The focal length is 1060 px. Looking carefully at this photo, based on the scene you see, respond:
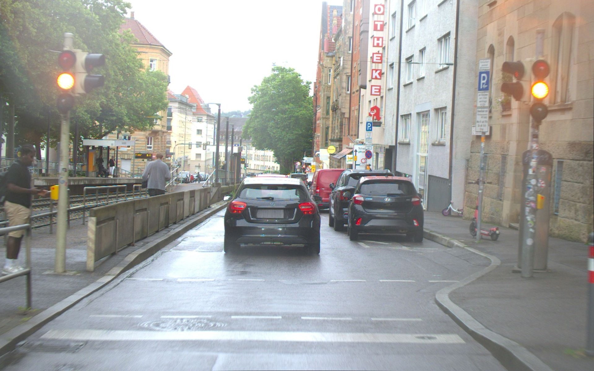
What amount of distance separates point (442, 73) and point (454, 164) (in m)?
5.37

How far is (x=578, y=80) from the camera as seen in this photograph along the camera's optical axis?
23.3m

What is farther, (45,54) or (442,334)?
(45,54)

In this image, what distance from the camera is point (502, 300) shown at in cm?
1110

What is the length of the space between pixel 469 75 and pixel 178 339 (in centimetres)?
2916

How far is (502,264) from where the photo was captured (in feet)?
53.4

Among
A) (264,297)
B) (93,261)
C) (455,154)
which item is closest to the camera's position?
(264,297)

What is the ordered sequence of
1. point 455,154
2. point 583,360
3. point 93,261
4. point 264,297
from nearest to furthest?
point 583,360 < point 264,297 < point 93,261 < point 455,154

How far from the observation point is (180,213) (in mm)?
25843

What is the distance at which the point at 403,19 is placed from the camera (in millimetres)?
56462

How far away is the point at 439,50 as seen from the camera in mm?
43591

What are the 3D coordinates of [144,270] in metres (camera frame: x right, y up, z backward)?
(-2.11, -1.24, -14.86)

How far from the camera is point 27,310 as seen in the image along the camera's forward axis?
9.70 meters

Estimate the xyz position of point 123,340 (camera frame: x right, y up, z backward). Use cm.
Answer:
(-139, -128, -862)

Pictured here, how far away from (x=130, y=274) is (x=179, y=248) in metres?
5.14

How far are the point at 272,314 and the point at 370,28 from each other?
62574 mm

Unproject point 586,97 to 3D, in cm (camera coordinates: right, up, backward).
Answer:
(607, 174, -2208)

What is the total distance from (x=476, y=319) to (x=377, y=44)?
5957cm

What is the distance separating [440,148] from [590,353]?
1378 inches

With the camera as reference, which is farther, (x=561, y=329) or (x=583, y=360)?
(x=561, y=329)

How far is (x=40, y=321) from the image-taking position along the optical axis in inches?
367

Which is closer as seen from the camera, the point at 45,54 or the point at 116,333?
the point at 116,333

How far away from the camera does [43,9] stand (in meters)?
52.1
